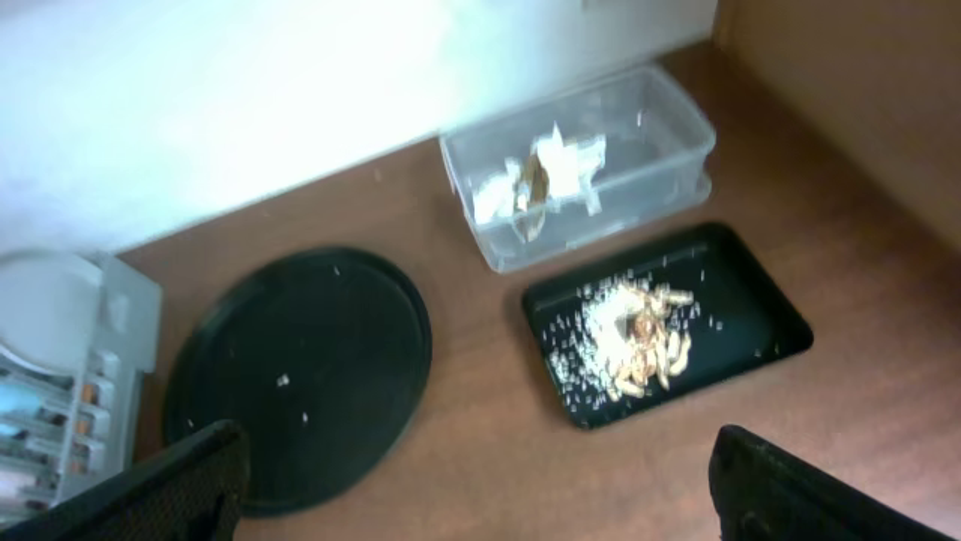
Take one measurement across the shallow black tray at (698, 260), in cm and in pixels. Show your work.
Real size: about 18.9 cm
Edges: (640, 246), (693, 390)
Apparent size = sqrt((693 - 640)^2 + (390 - 246)^2) = 153 px
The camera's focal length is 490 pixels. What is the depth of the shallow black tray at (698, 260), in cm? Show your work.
Depth = focal length * real size / apparent size = 490 * 18.9 / 153 = 60.5 cm
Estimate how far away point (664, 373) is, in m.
0.54
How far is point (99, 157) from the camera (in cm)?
70.5
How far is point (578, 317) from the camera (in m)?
0.60
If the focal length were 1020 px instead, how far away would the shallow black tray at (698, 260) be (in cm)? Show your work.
Depth = focal length * real size / apparent size = 1020 * 18.9 / 153 = 126.0 cm
